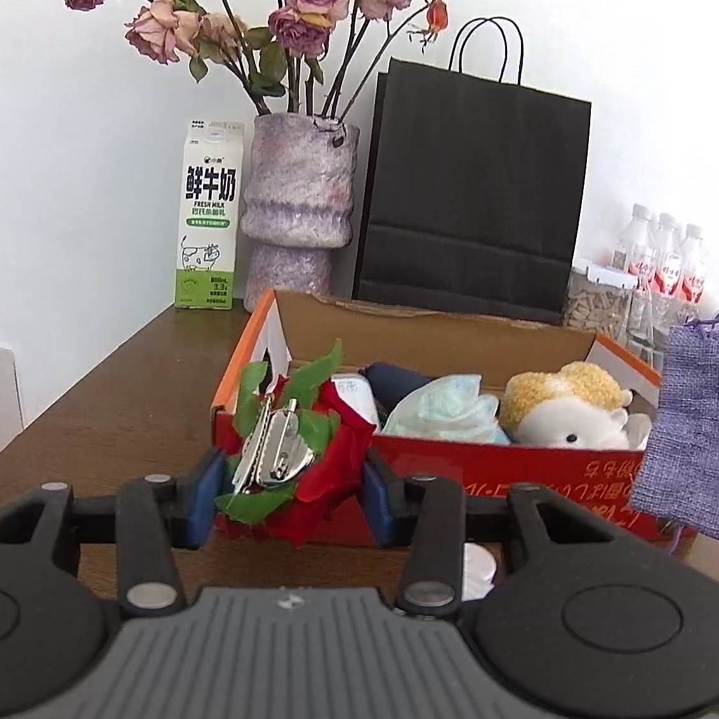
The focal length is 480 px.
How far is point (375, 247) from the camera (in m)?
0.51
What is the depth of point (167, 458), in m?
0.28
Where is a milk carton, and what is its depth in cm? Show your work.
Location: (211, 214)
Edges: (179, 213), (237, 216)
Size in the image = √((237 - 179)² + (216 - 213)²) = 58 px
True size ≈ 6.9 cm
Distance from the camera = focal length × true size / size in the image = 480 × 6.9 / 58 = 57.1 cm
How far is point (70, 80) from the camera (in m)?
0.59
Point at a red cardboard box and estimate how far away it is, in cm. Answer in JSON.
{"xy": [487, 468], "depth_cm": 19.5}
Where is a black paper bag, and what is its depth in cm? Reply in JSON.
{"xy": [474, 189], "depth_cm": 48.7}
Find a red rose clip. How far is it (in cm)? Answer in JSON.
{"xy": [296, 455], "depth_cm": 13.5}
